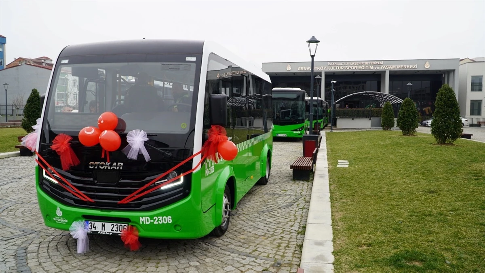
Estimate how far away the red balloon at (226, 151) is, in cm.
512.5
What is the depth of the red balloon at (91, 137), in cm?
450.4
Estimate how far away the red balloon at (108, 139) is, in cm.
441.4
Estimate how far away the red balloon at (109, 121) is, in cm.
453.5
